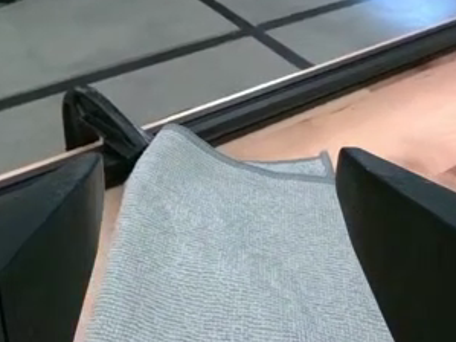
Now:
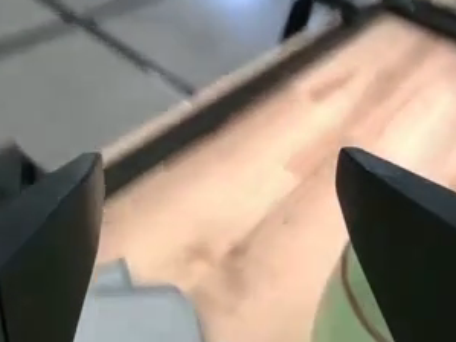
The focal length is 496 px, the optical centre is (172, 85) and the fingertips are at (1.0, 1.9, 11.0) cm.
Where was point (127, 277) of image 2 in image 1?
[331, 168]
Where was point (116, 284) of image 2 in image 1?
[320, 173]
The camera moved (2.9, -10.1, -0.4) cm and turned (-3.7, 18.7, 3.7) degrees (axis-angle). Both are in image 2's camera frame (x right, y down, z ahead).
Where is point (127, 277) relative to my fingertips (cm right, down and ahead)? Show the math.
Match in image 1: (331, 168)
Lens distortion: small
Corrected for the turn = (331, 168) rotated by (3.7, -18.7, -3.7) degrees = (167, 127)
Disparity in y = 127 − 277 = -150 px
Pixels from centre = 127 − 85 = 42 px
Depth = (focal length × move down − pixels from centre × move ahead) ÷ disparity = (496 × (-10.1) − 42 × (-0.4)) ÷ (-150) = (-5009.6 − (-16.8)) ÷ (-150) = -4992.8 ÷ (-150) = 33.3 cm
Right of the camera = (x − centre x) × depth ÷ focal length = (127 − 172) × 33.3 ÷ 496 = -3.0 cm
Down from the camera = (y − centre y) × depth ÷ focal length = (277 − 85) × 33.3 ÷ 496 = 12.9 cm
From the fingertips = (right, down, depth) − fingertips = (-3.0, 12.9, 33.3) − (1.0, 1.9, 11.0) = (-4.0, 11.0, 22.3) cm
Between the fingers? no
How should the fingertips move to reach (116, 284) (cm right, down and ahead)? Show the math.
Match in image 1: (320, 173)
Lens distortion: small
Corrected for the turn = (320, 173) rotated by (3.7, -18.7, -3.7) degrees = (157, 133)
Disparity in y = 133 − 284 = -151 px
Pixels from centre = 133 − 85 = 48 px
Depth = (focal length × move down − pixels from centre × move ahead) ÷ disparity = (496 × (-10.1) − 48 × (-0.4)) ÷ (-151) = (-5009.6 − (-19.2)) ÷ (-151) = -4990.4 ÷ (-151) = 33.0 cm
Right of the camera = (x − centre x) × depth ÷ focal length = (116 − 172) × 33.0 ÷ 496 = -3.7 cm
Down from the camera = (y − centre y) × depth ÷ focal length = (284 − 85) × 33.0 ÷ 496 = 13.2 cm
From the fingertips = (right, down, depth) − fingertips = (-3.7, 13.2, 33.0) − (1.0, 1.9, 11.0) = (-4.7, 11.3, 22.0) cm
Between the fingers? no
